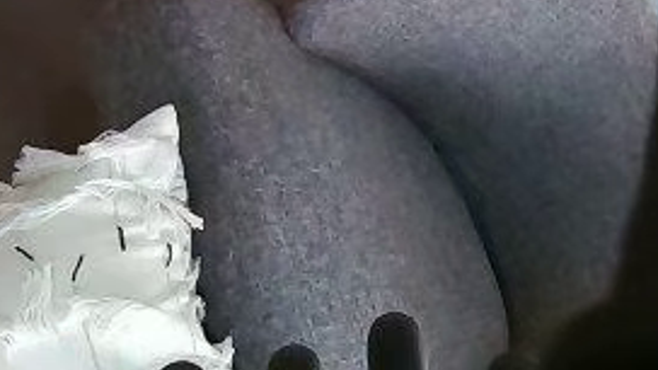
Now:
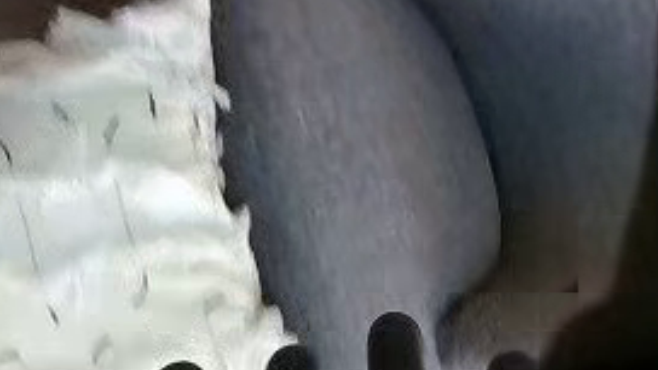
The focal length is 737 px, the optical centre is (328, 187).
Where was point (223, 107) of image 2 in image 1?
[198, 231]
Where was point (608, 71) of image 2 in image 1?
[594, 154]
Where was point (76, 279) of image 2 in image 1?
out of view
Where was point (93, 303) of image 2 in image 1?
out of view
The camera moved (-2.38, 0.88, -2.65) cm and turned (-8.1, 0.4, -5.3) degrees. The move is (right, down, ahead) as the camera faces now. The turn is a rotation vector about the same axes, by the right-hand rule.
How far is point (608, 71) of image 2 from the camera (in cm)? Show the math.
Match in image 1: (594, 154)
Lens distortion: small
Without the rotation = (594, 154) rotated by (8.1, -0.4, 5.3) degrees = (599, 74)
Disparity in x = 599 − 608 = -9 px, too small to triangulate
Depth by eye ≈ 109.4 cm
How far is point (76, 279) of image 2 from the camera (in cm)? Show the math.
Match in image 1: out of view, so can't triangulate
Depth by eye ≈ 59.7 cm
